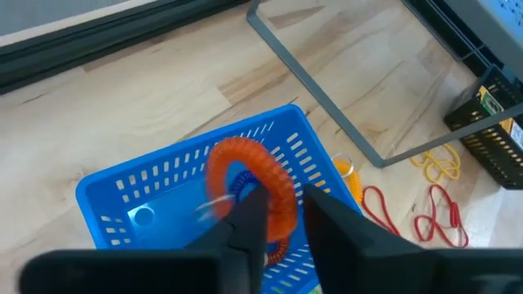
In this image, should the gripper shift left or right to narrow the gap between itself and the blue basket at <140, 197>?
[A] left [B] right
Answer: A
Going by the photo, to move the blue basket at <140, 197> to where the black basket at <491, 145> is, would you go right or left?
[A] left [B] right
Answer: B
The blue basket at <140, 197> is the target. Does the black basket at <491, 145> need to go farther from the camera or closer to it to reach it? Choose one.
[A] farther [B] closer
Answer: B
